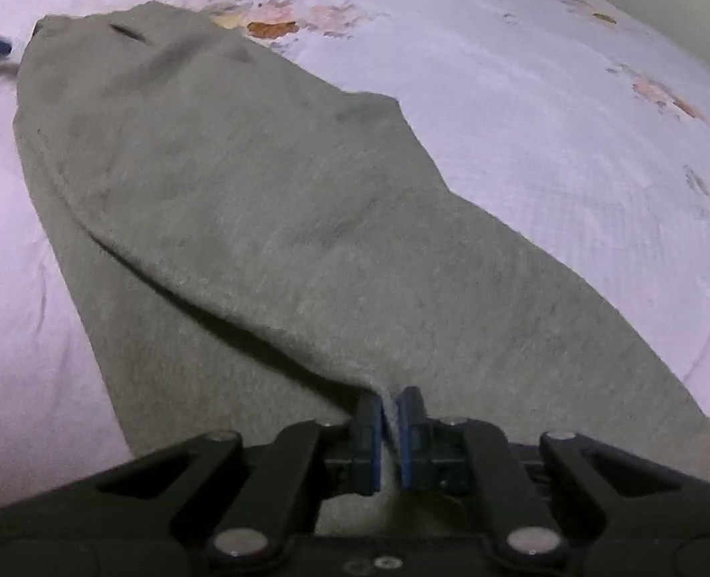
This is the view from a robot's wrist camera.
real distance pixel [130, 352] to pixel [370, 263]:
11.3 centimetres
real distance pixel [120, 261] to pixel [309, 136]:
13.0 centimetres
real distance pixel [587, 374] to pixel [499, 7]:
69.2 centimetres
